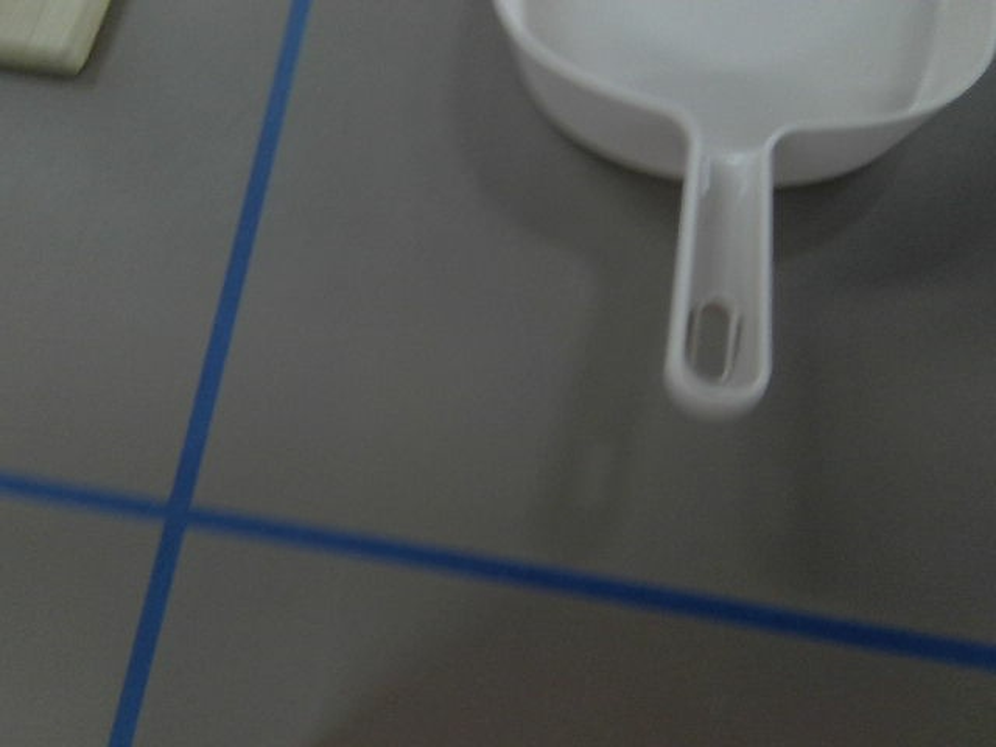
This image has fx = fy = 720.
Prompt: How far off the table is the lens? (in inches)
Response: 12.4 inches

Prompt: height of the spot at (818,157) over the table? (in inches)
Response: 0.8 inches

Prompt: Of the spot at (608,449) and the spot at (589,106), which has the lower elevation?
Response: the spot at (608,449)

